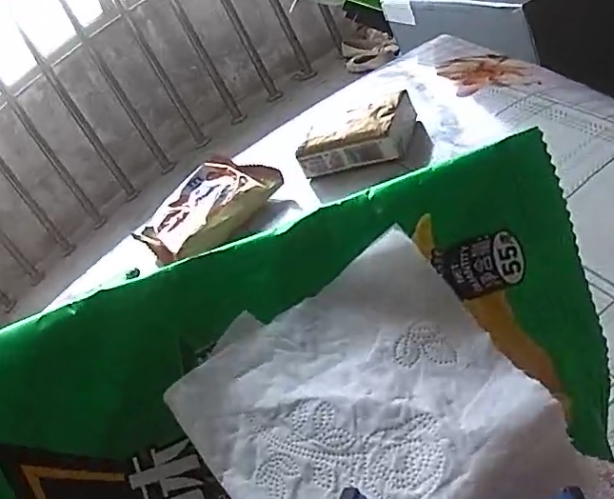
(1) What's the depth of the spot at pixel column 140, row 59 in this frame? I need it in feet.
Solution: 6.1 ft
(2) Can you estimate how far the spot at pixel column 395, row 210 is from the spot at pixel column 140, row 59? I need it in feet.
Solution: 6.3 ft
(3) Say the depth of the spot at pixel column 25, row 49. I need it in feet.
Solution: 5.5 ft
